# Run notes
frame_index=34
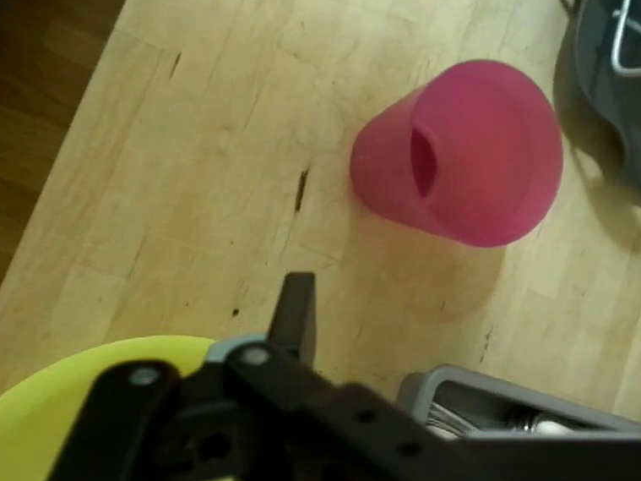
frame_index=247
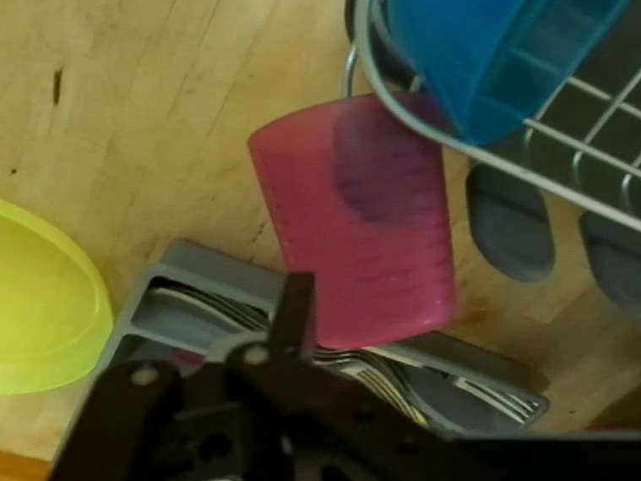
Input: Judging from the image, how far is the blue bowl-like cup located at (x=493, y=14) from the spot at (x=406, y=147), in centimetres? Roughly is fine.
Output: 7 cm
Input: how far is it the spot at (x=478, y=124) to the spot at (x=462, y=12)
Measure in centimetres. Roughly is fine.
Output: 5 cm
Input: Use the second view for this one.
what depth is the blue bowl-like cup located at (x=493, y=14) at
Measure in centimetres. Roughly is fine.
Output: 16 cm
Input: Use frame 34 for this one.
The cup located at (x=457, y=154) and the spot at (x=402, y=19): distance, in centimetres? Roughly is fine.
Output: 8 cm
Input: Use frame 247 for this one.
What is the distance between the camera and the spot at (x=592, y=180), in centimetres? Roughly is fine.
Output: 30 cm
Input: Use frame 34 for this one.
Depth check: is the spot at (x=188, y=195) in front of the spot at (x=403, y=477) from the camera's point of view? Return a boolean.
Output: false
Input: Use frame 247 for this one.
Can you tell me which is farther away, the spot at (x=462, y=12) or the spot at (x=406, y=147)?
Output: the spot at (x=406, y=147)
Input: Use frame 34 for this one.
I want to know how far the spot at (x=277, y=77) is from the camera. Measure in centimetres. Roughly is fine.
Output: 30 cm
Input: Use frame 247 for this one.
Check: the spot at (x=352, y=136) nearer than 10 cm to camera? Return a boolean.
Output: false
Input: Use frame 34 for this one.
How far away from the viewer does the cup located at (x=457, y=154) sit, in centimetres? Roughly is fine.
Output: 32 cm
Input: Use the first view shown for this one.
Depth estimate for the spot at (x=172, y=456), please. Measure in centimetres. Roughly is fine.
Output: 11 cm
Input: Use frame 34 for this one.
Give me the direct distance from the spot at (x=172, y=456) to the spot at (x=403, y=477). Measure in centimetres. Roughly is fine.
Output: 5 cm
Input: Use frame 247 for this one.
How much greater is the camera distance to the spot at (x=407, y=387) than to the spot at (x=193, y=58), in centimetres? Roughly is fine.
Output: 13 cm
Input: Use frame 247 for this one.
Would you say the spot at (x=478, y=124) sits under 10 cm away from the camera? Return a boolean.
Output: false
